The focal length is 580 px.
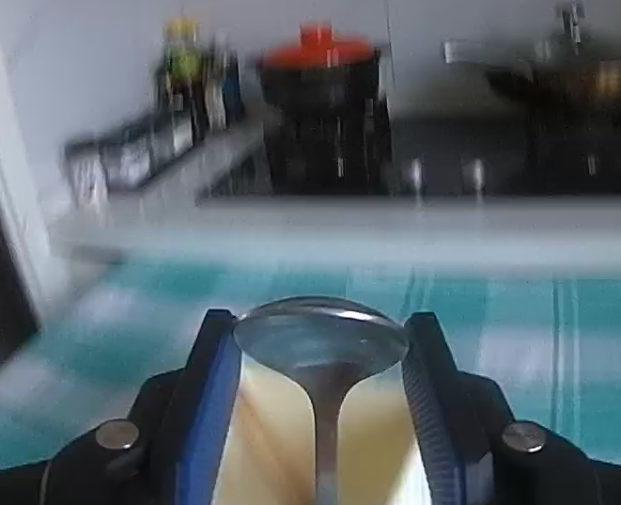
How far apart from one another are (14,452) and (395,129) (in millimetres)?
851

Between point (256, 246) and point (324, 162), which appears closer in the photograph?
point (256, 246)

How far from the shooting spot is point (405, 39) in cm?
113.0

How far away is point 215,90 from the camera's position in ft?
3.93

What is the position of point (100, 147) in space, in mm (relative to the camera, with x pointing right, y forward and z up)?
(-352, 908, 168)

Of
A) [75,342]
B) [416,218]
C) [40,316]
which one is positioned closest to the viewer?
[75,342]

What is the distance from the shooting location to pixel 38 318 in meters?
0.92

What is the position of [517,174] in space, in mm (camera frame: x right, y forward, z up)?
(303, 805, 109)

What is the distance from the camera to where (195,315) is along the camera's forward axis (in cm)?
70.4

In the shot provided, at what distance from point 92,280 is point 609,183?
2.713ft

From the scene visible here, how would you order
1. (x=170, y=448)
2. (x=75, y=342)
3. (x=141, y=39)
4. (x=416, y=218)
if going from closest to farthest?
1. (x=170, y=448)
2. (x=75, y=342)
3. (x=416, y=218)
4. (x=141, y=39)

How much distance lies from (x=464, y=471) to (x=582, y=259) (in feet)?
2.09

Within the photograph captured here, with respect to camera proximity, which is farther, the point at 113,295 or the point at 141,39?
the point at 141,39

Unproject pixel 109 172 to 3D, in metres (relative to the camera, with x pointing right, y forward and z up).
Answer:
(-0.343, 0.936, 0.129)

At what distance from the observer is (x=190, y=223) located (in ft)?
2.69

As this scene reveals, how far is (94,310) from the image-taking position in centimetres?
73.9

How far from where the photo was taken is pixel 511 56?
2.503ft

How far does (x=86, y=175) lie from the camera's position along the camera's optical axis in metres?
0.90

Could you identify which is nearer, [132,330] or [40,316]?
[132,330]

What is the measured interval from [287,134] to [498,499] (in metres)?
0.94

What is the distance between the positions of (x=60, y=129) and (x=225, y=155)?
12.32 inches

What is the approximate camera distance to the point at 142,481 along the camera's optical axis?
0.242 ft

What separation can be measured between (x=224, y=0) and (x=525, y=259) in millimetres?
915
